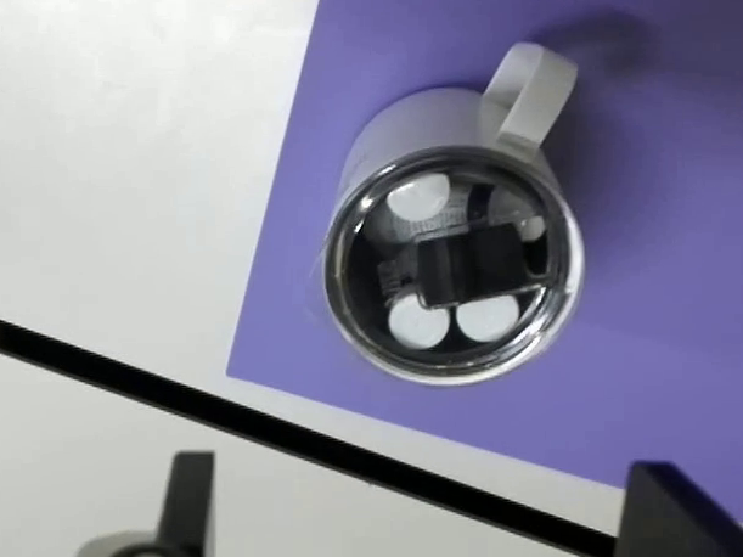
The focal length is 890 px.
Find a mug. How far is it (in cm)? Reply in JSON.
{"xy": [451, 243], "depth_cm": 30.0}
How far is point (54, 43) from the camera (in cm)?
37.7
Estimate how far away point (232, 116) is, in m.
0.381
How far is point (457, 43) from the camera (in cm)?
35.2
